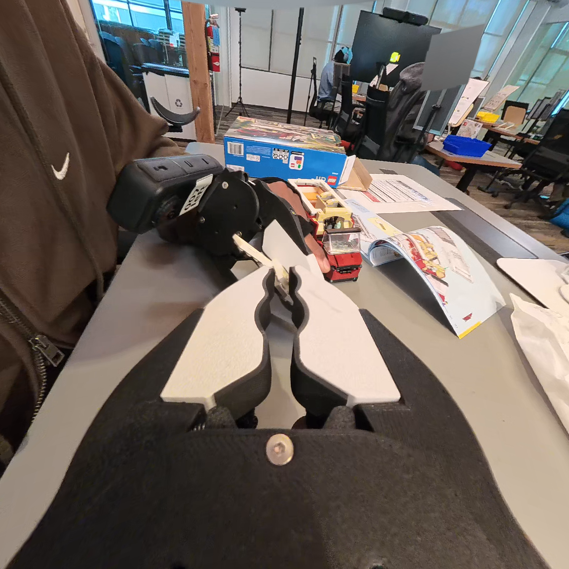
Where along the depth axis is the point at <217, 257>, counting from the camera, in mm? Roughly 230 millimeters.
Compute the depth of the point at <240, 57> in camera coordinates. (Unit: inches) Roughly 193.1 inches.
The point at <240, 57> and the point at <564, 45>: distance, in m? Roughly 6.549 meters.
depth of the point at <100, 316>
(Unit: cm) Roughly 23.7 centimeters.
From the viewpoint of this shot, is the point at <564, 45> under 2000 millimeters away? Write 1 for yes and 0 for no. 0
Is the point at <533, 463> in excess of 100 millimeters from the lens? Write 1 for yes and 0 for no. 1
